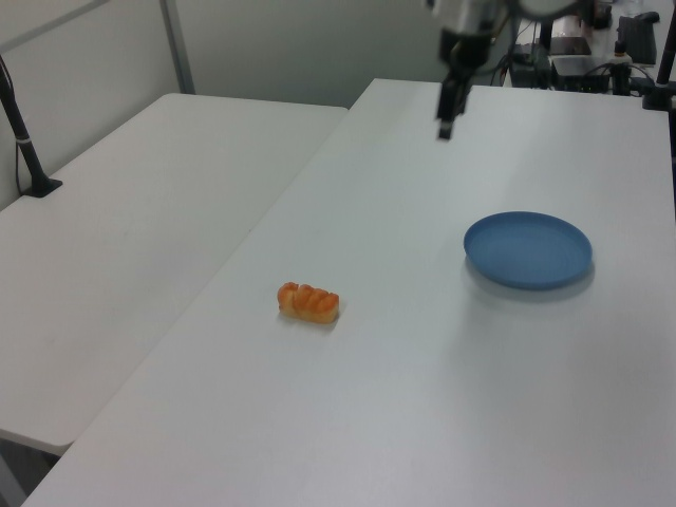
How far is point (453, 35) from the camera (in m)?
0.93
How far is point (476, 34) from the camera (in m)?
0.92
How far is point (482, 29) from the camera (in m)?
0.90
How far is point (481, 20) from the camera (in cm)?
89.1
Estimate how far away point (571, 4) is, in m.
0.77
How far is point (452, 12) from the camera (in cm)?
89.6
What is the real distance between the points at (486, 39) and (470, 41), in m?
0.03
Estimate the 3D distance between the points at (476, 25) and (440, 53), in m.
0.08
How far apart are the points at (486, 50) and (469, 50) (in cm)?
3.0
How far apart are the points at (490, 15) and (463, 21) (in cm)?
3.8
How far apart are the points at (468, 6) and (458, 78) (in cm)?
10.7
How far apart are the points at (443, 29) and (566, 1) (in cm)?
21.3
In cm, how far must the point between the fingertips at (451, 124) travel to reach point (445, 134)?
5.6
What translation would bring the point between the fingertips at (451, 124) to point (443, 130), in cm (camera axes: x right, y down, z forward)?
-2.2, 2.0, -5.2
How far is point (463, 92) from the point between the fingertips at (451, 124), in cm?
8.2
